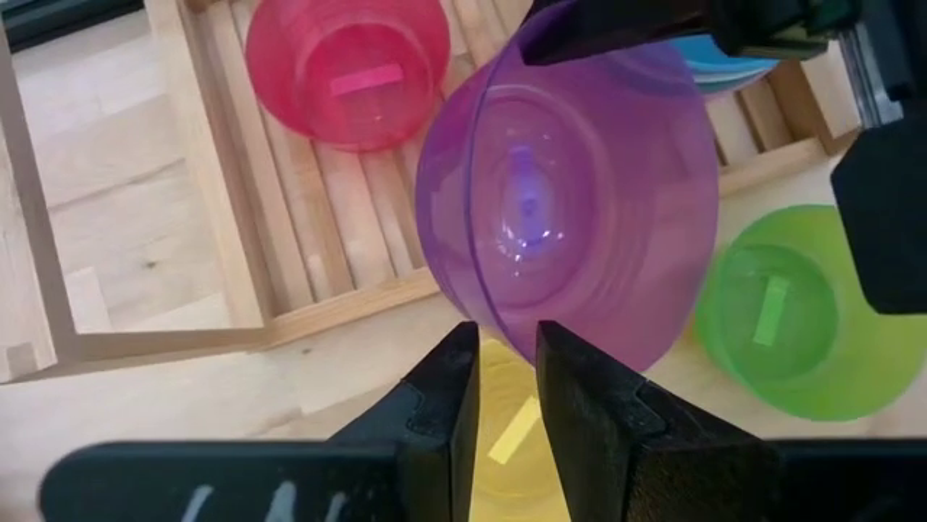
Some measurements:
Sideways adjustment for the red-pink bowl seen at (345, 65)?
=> 9.3 cm to the left
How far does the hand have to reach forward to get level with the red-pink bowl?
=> 24.4 cm
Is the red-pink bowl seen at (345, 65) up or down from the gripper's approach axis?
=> up
